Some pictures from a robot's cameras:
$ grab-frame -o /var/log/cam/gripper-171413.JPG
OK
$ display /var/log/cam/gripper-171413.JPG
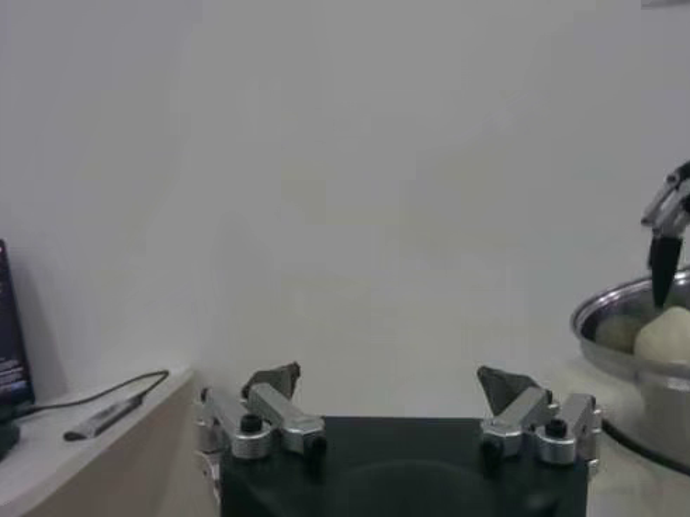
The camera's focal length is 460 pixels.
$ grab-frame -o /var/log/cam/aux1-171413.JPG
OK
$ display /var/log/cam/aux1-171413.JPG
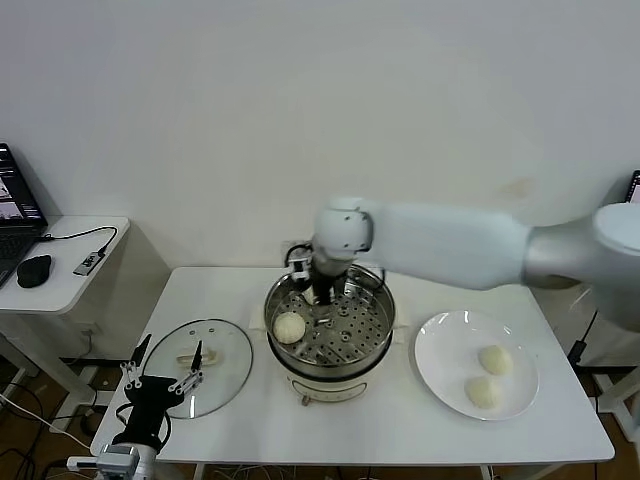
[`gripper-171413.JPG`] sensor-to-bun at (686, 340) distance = 39.1 cm.
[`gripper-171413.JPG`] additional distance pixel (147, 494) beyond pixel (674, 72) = 14.3 cm.
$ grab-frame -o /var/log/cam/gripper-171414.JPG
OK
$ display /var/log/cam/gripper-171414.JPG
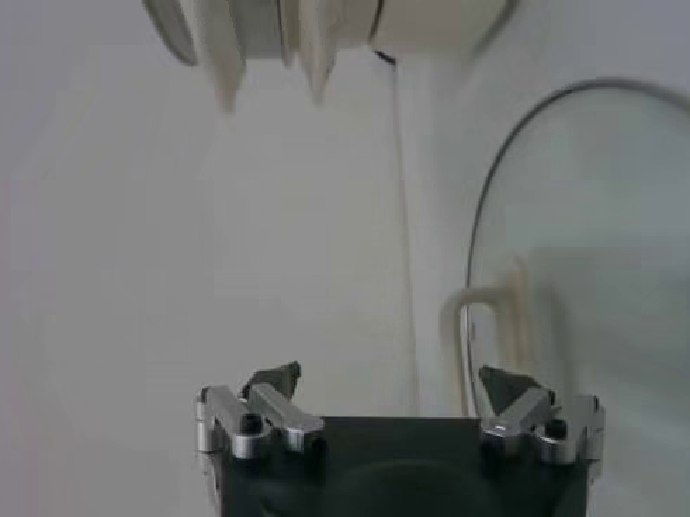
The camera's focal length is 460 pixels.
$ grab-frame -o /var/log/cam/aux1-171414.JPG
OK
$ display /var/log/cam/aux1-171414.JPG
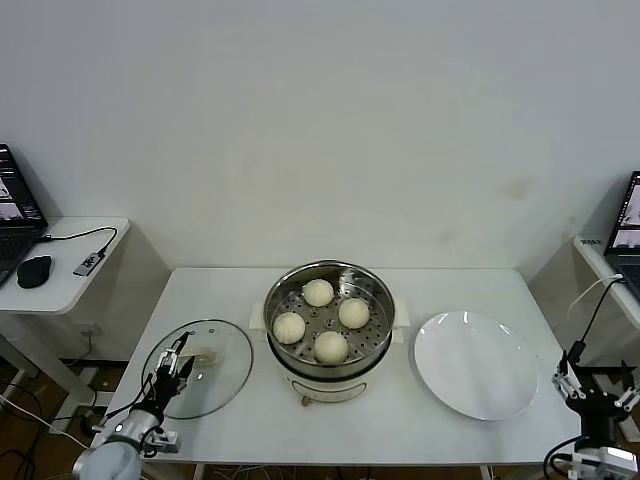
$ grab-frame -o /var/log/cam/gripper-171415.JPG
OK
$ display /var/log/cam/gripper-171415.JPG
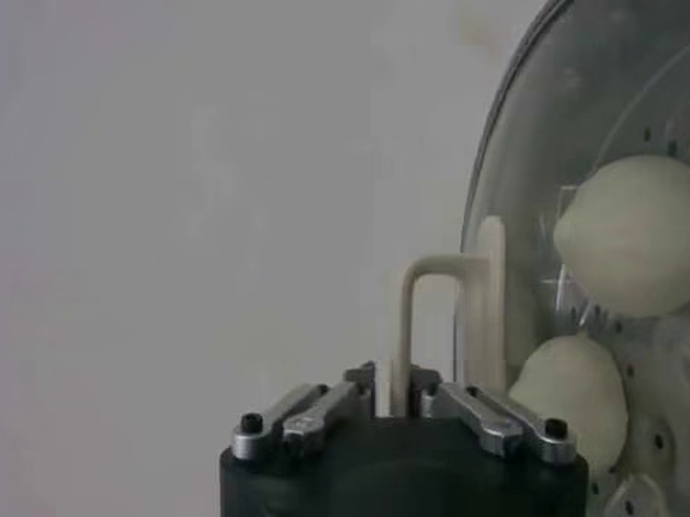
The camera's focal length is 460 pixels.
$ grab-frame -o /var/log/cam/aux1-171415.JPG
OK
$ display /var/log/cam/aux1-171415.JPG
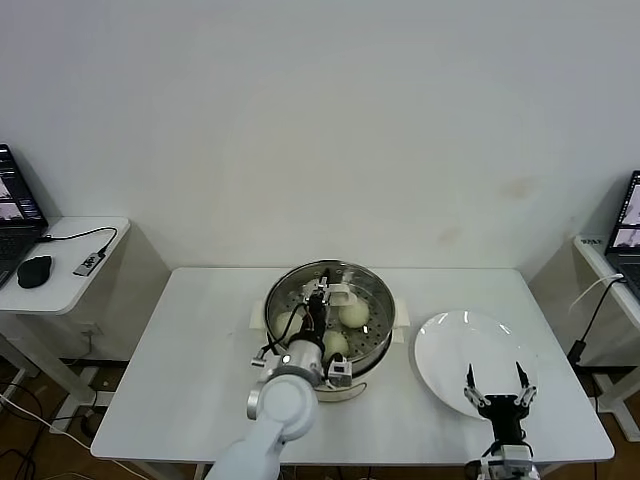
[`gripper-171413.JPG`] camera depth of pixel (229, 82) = 69.2 cm.
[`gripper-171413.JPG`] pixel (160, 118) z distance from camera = 70.9 cm.
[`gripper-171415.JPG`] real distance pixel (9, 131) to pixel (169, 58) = 19.4 cm.
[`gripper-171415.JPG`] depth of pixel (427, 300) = 52.5 cm.
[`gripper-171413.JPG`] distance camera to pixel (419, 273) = 68.1 cm.
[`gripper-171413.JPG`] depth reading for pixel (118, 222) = 72.9 cm.
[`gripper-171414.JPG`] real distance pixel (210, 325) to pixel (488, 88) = 43.2 cm.
